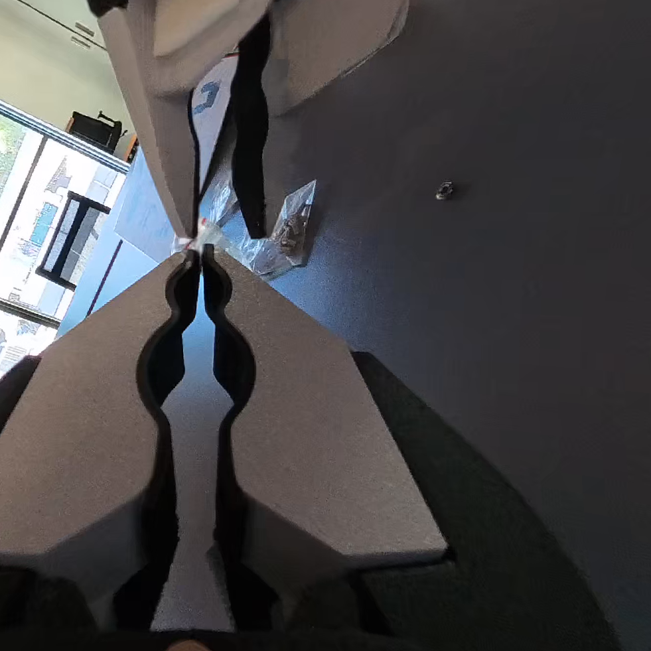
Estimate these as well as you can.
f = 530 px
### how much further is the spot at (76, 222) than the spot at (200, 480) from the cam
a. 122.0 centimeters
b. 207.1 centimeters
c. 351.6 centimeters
b

